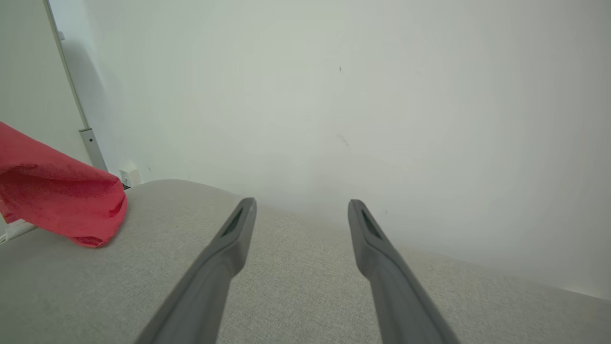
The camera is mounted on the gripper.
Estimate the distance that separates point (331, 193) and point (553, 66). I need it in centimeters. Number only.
49.2
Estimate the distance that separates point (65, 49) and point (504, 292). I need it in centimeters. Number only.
165.9
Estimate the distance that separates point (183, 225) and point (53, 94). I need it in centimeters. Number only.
91.2
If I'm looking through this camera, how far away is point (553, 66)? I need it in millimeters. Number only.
352
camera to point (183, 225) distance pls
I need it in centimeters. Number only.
36.7
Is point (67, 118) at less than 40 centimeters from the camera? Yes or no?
No
